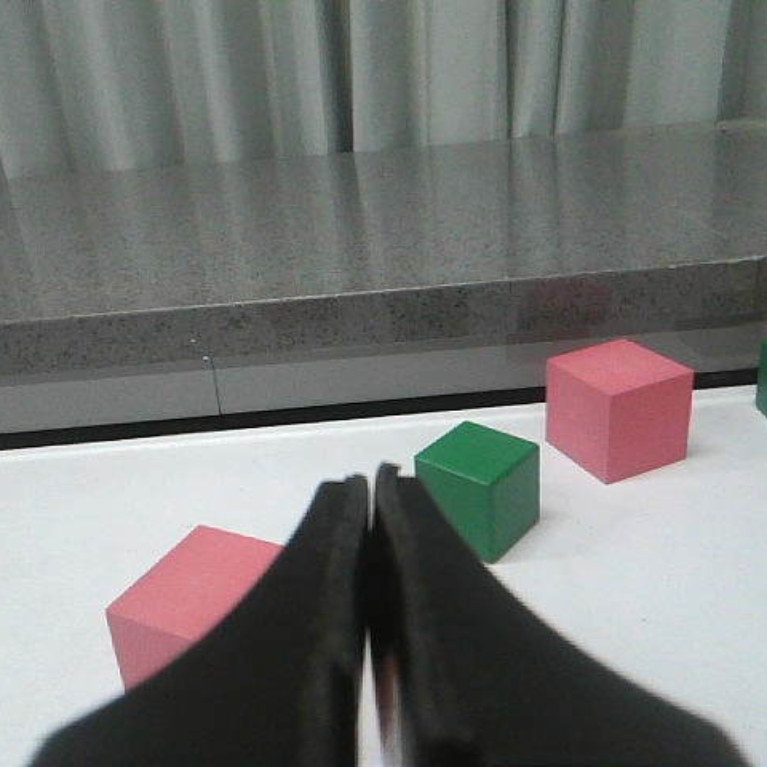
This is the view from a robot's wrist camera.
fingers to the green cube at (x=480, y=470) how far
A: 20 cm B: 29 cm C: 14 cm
B
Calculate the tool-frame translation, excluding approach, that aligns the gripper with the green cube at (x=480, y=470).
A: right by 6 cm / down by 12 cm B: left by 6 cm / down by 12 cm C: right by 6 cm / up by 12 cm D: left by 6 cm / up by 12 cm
A
